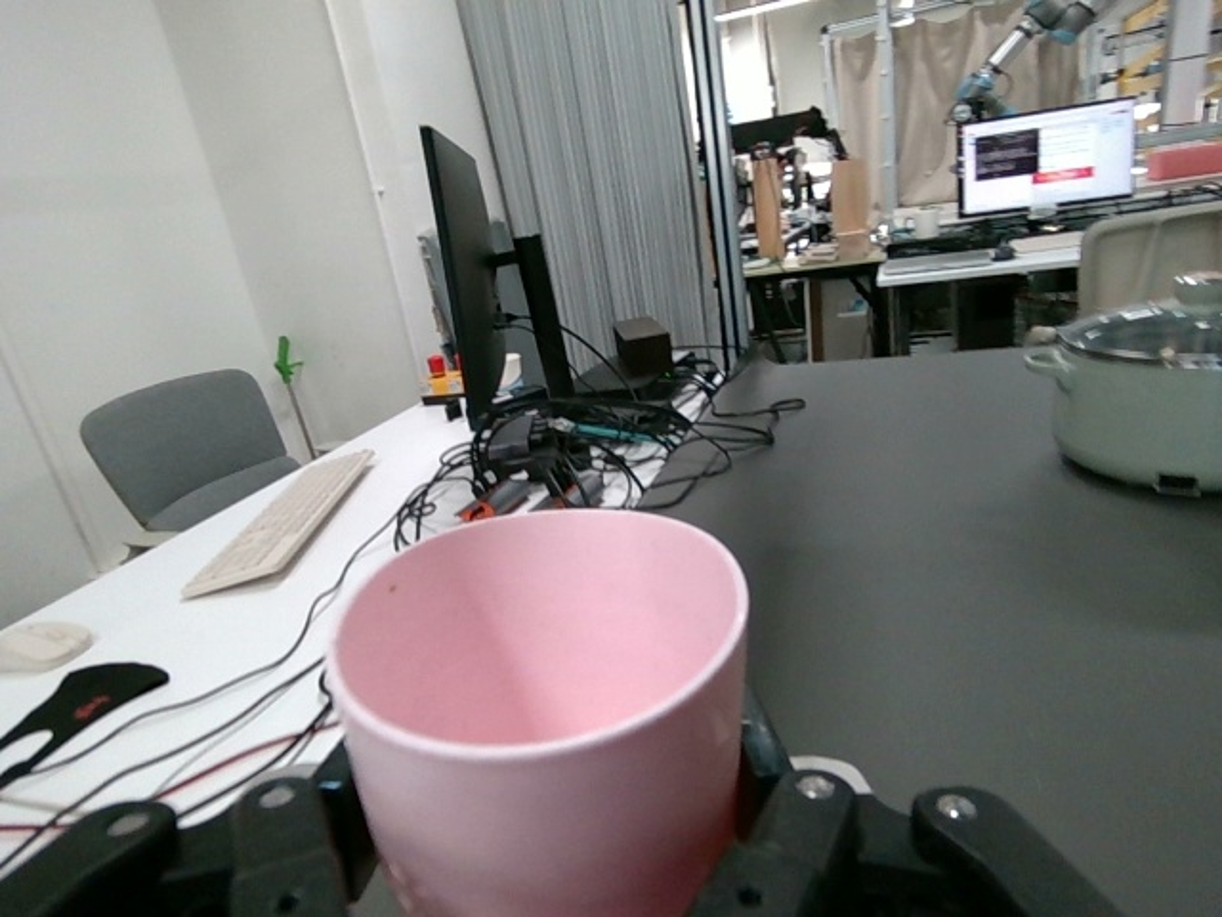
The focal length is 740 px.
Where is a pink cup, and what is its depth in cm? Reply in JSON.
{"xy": [543, 698], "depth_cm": 15.6}
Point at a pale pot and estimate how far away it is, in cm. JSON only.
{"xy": [1146, 392], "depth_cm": 68.9}
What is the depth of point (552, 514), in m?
0.147
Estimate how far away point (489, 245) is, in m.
1.126
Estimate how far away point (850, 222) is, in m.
2.754
